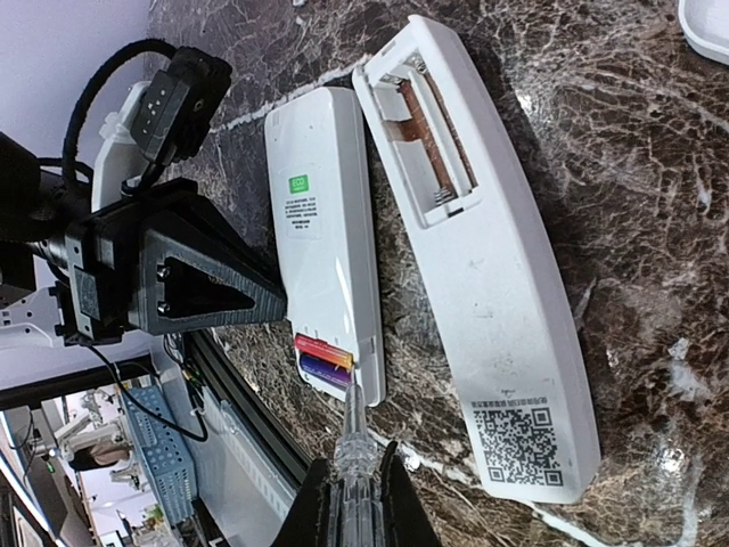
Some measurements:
Prompt: Need the closer of the spot at (445, 427) and the spot at (87, 22) to the camera.
Response: the spot at (445, 427)

Prompt: Estimate depth: the spot at (387, 362). (Unit: millimeters)
Response: 165 millimeters

Prompt: Camera-wise, the spot at (431, 202) or the spot at (386, 318), which is closer?
Response: the spot at (431, 202)

Prompt: Looking at this photo, what's the depth of the spot at (130, 247), in millimeters?
Response: 160 millimeters

Prompt: From the spot at (130, 247), how far is the spot at (386, 318), in millimeters?
Response: 121 millimeters

Prompt: Range to the spot at (278, 136), in millimeters?
Response: 167 millimeters

Prompt: distance the spot at (278, 136) and the spot at (87, 22)
(Unit: millimeters)
Response: 523 millimeters

